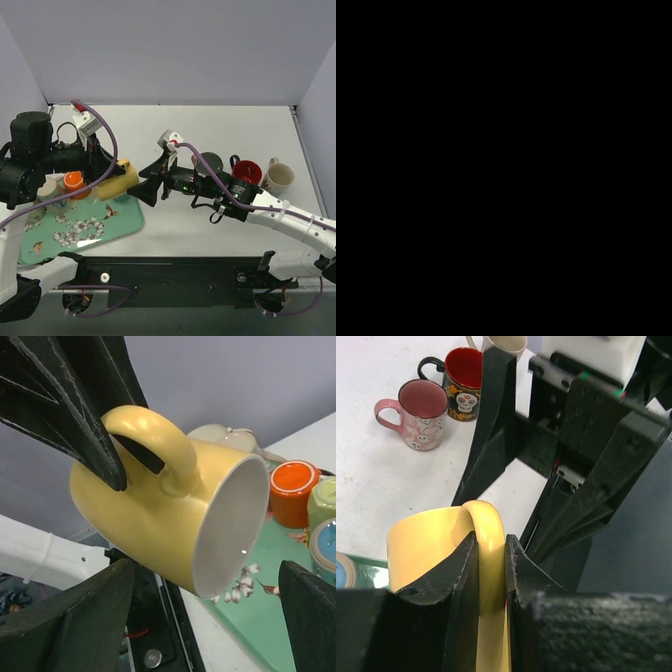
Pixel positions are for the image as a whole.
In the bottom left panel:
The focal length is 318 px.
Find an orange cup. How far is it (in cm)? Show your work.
Position in the image: (293, 488)
Edges: (282, 525), (299, 460)
Apparent span = √((299 - 282)² + (525 - 460)²) = 67 px
Real span ≈ 11.1 cm
Depth = focal length × real span / apparent span = 318 × 11.1 / 67 = 52.7 cm
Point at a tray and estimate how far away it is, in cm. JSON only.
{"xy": [274, 621], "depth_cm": 46.5}
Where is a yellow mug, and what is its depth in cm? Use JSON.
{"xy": [158, 525], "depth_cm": 14.2}
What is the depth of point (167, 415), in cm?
62.8
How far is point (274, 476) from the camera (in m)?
0.515
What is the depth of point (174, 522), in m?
0.137
